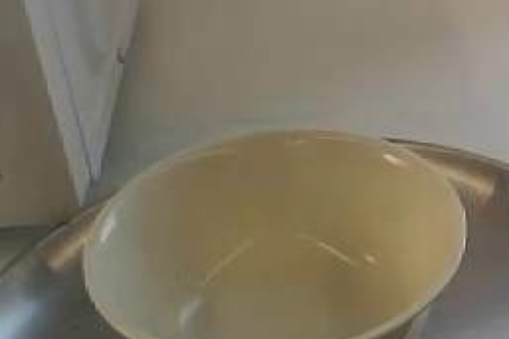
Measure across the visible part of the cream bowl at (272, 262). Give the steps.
True span ≈ 12.7 cm
Edge pixels: (117, 328), (457, 198)
Apparent span = √((457 − 117)² + (328 − 198)²) = 364 px
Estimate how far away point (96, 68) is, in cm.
49.3
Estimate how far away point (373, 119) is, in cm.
52.8
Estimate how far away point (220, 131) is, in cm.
52.8
